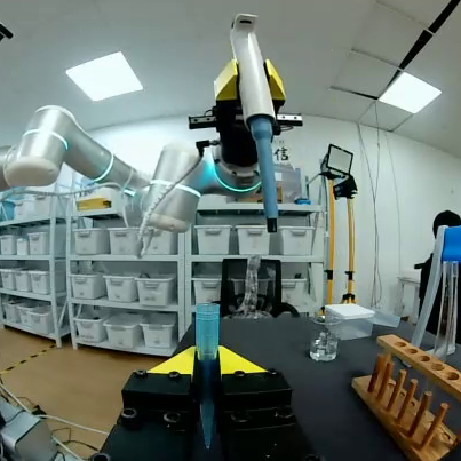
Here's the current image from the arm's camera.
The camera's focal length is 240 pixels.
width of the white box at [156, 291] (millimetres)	296
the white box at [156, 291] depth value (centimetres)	191
